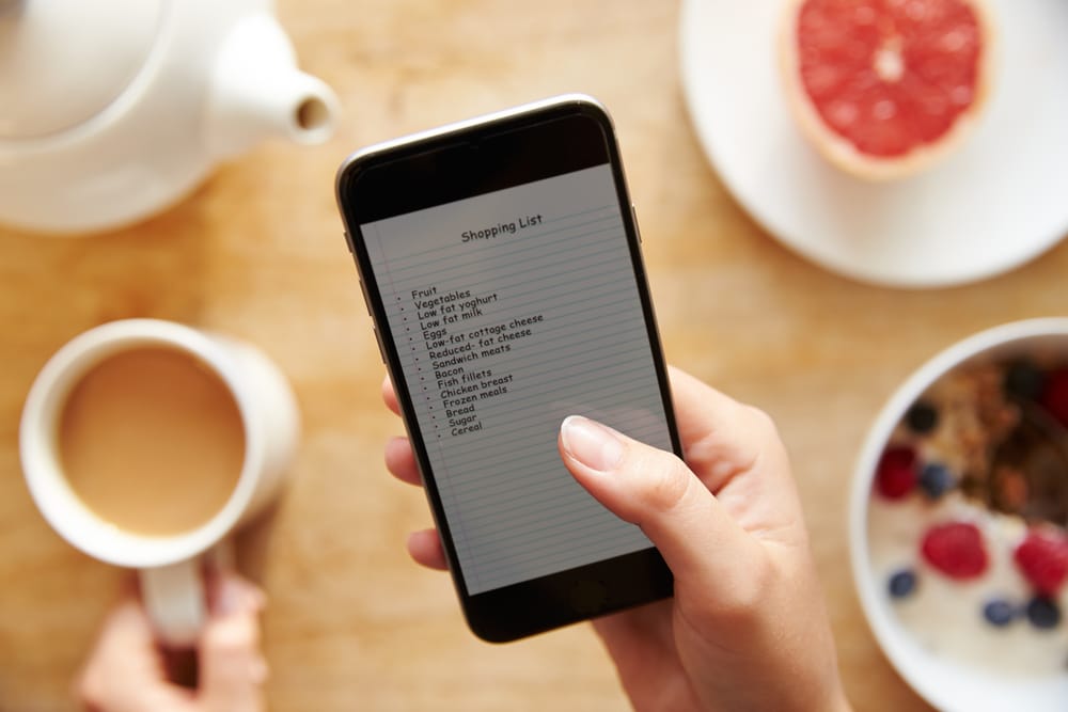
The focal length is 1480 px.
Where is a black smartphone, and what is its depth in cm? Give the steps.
Position in the image: (516, 347)
Endpoints: (482, 116), (559, 625)
Size in pixels = √((559 - 482)² + (625 - 116)²) = 515 px
Physical size ≈ 14.4 cm
Depth = focal length · physical size / size in pixels = 1480 · 14.4 / 515 = 41.4 cm
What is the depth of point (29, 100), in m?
0.410
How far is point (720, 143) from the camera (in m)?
0.511
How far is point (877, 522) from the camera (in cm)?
52.8
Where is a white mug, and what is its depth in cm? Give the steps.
Position in the image: (186, 547)
Endpoints: (157, 633), (173, 322)
Size in pixels = √((173 - 157)² + (633 - 322)²) = 311 px
Physical size ≈ 10.0 cm
Depth = focal length · physical size / size in pixels = 1480 · 10.0 / 311 = 47.6 cm
